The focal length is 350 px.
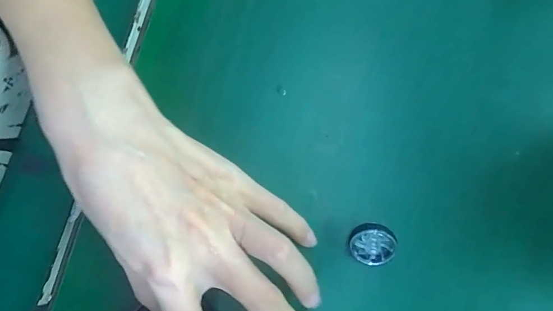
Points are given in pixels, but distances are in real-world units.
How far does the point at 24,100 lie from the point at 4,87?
0.026 m

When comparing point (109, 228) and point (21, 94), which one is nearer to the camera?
point (109, 228)

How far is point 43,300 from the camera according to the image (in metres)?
0.213

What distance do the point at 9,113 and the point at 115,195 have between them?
0.387ft

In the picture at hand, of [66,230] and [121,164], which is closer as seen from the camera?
[121,164]

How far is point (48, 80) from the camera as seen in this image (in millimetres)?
155

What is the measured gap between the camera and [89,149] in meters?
0.149

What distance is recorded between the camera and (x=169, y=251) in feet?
0.493

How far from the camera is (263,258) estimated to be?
164mm

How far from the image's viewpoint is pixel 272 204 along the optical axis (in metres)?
0.183

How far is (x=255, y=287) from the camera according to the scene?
0.161 metres

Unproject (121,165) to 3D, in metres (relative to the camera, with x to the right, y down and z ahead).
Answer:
(-0.068, 0.005, 0.151)

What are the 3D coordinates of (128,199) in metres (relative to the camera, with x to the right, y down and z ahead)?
(-0.064, 0.019, 0.151)

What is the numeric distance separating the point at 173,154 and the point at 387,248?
0.128m

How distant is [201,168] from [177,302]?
62 millimetres

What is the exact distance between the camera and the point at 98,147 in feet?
0.491

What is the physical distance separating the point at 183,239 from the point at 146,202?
23 mm

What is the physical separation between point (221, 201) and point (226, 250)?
2.3 centimetres

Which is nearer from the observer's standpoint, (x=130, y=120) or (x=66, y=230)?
(x=130, y=120)

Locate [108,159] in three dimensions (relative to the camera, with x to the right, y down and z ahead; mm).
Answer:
(-73, 2, 150)

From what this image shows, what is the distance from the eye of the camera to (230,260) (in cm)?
16.0
